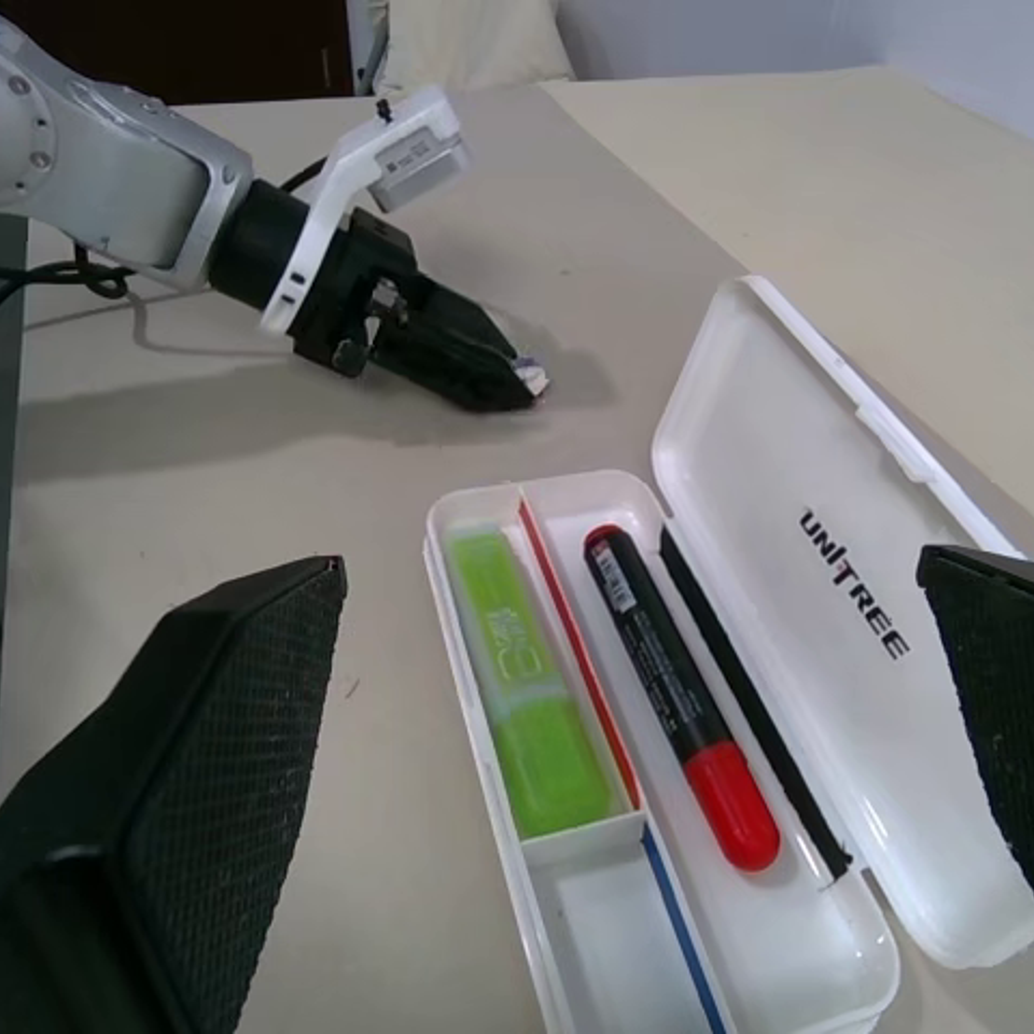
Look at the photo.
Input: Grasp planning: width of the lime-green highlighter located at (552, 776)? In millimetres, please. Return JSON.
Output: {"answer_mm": 25}
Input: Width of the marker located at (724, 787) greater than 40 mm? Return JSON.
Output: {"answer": false}
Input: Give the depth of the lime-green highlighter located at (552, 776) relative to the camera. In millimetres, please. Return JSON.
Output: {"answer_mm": 237}
